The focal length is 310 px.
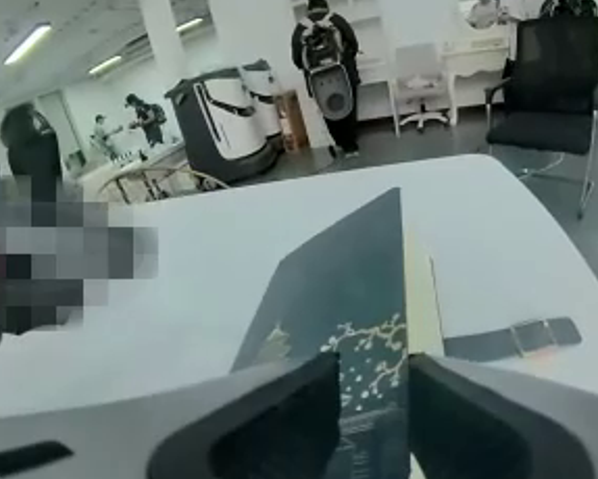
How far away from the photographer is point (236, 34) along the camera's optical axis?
131.12 inches

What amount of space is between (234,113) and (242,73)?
1.806 ft

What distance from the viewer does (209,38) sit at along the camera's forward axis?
17.058ft

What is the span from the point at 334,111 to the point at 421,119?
109.3 centimetres

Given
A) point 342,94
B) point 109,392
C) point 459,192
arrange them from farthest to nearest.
1. point 342,94
2. point 459,192
3. point 109,392

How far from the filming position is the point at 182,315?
0.325 meters

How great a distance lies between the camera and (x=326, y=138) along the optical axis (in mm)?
3346

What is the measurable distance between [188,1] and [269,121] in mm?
3416

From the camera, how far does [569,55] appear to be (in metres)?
1.017

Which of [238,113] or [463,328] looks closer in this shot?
[463,328]

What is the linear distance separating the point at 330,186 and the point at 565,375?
15.45 inches

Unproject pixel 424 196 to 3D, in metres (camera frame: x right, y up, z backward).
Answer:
(0.153, 0.051, -0.361)

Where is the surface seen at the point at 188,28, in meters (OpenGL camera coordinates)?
(-2.252, 3.843, -5.149)

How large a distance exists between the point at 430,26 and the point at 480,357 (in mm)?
3560

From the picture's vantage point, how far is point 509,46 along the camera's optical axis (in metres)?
2.297

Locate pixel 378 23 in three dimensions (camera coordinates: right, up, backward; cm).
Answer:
(74.5, 226.2, -274.6)

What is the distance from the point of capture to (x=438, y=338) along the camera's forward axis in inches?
7.68

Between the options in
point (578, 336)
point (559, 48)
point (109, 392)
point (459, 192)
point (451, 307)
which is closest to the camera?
point (578, 336)

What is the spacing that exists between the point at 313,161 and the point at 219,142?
0.914m

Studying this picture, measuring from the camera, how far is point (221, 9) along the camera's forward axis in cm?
321.9

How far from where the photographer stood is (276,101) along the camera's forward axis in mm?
3265

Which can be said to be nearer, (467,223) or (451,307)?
(451,307)

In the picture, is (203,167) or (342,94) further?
(203,167)
